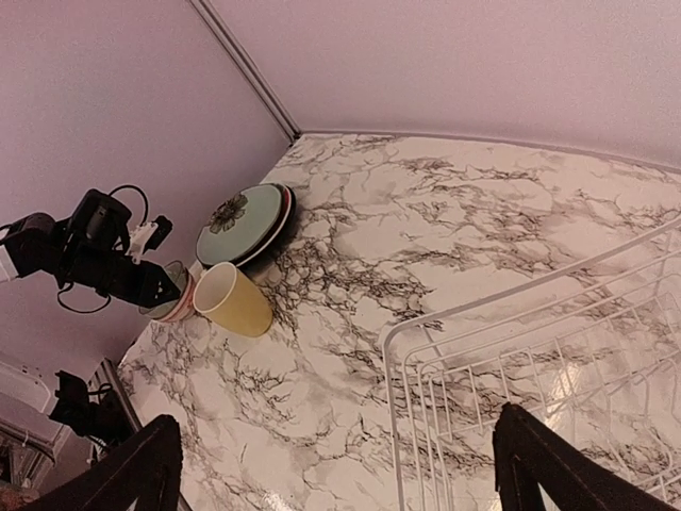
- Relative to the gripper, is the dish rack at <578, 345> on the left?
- no
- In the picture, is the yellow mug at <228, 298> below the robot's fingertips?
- no
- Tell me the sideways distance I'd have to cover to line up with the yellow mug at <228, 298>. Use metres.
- 0.132 metres left
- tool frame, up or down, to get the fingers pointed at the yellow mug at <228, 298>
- down
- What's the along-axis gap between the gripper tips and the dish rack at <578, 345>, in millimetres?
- 170 millimetres
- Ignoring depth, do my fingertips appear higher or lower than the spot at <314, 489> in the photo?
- higher
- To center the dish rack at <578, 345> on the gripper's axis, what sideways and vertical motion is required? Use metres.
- 0.248 metres right, then 0.130 metres down
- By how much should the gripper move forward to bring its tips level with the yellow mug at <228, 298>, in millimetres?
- 323 millimetres
